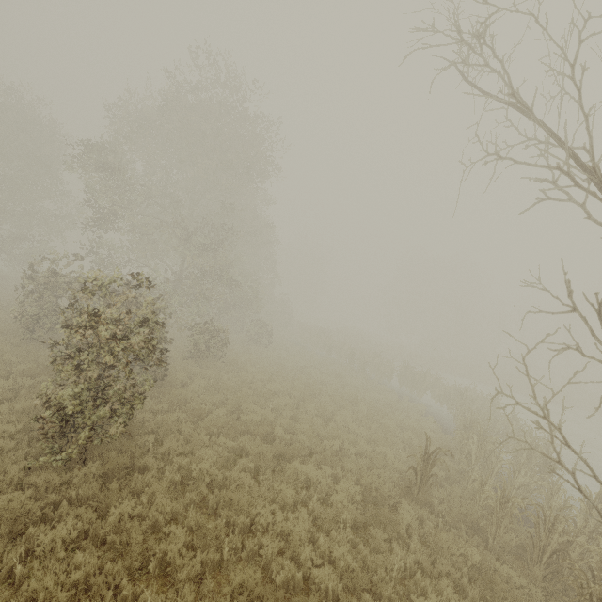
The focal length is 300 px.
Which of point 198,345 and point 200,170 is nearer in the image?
point 198,345

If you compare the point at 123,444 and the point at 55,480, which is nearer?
the point at 55,480

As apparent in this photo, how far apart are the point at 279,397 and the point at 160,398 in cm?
488

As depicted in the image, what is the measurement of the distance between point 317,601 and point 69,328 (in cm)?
714

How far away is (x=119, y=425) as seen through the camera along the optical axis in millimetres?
6012

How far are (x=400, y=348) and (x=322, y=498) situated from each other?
101 feet

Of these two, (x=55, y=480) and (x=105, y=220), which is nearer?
(x=55, y=480)

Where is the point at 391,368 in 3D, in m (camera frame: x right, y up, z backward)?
(6.75, -5.00, -22.38)

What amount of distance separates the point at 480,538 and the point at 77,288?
1680cm

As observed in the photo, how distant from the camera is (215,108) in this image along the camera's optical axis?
18.2 metres

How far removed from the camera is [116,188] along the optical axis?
17.8 m

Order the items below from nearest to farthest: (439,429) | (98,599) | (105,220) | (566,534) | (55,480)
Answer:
1. (98,599)
2. (55,480)
3. (566,534)
4. (439,429)
5. (105,220)

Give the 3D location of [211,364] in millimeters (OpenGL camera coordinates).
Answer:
(-4500, -3181, -15078)

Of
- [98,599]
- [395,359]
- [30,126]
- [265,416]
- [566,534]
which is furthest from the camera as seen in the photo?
[395,359]

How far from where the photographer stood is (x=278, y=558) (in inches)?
206

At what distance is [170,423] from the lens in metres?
8.46

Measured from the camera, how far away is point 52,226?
26.7 metres

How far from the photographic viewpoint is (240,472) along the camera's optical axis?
7664 millimetres
